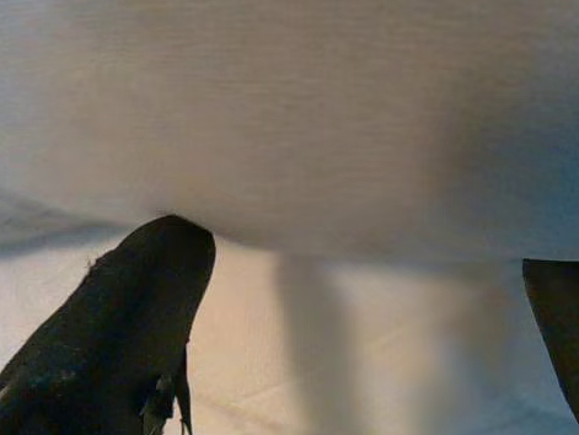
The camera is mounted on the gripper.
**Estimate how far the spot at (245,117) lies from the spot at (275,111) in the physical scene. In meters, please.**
0.005m

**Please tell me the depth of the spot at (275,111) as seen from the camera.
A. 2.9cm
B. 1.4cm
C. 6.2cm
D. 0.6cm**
C.

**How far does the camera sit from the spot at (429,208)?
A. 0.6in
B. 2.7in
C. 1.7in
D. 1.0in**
B.

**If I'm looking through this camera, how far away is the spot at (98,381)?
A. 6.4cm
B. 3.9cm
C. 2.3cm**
A.

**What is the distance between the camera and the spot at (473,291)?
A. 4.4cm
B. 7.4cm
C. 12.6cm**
C.

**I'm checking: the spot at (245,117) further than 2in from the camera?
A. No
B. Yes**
B.

